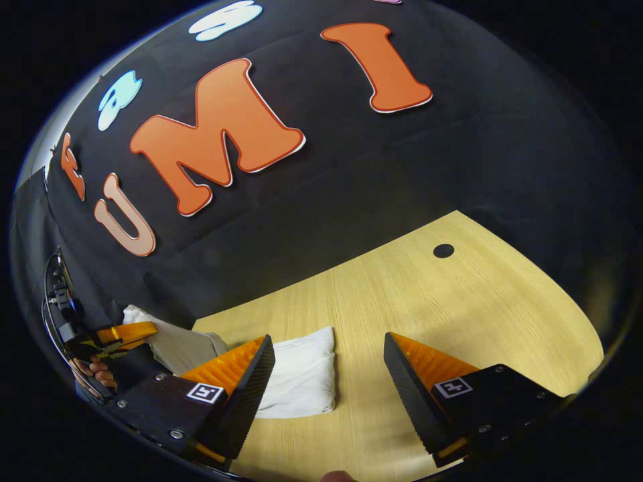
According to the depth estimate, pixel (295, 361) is three hundred eighty-two millimetres from the camera.
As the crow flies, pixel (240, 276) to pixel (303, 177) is three hundred ninety-seven millimetres.
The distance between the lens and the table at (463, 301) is three hundred twenty-five millimetres.
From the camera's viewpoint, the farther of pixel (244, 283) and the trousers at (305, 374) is pixel (244, 283).
